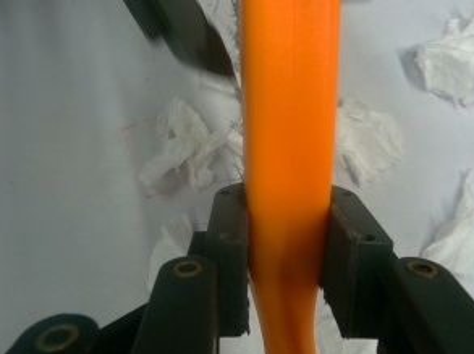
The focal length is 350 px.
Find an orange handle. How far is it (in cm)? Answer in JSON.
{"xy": [288, 26], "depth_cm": 7.4}
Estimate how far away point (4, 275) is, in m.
0.17
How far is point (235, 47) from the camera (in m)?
0.22
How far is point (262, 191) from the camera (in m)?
0.09
